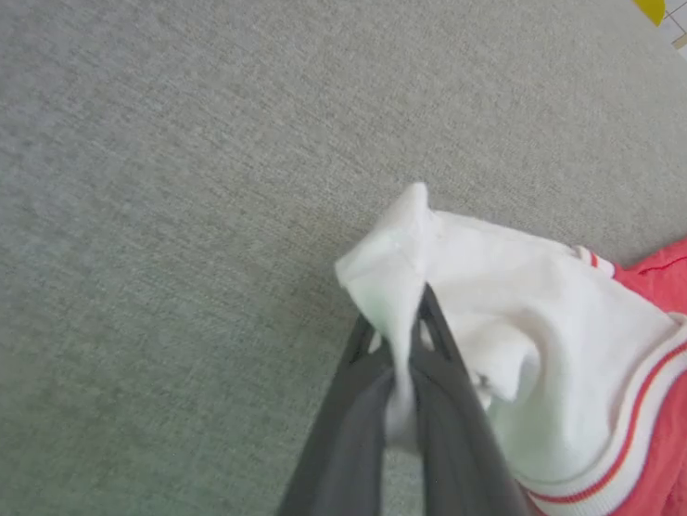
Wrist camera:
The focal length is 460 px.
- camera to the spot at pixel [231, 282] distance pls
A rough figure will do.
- I'd estimate 13 centimetres.
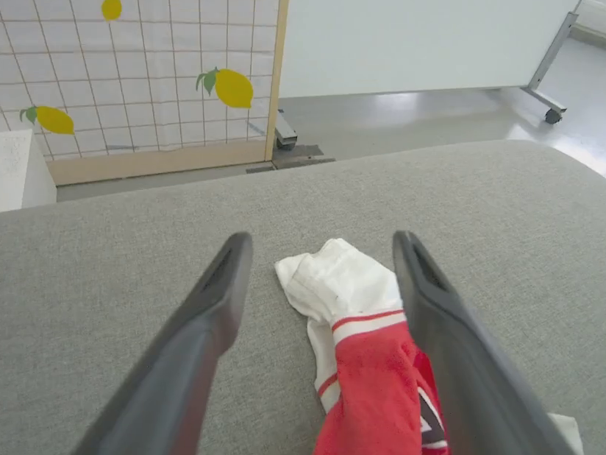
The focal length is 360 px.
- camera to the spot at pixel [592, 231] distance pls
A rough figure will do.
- I'd estimate 35 centimetres.
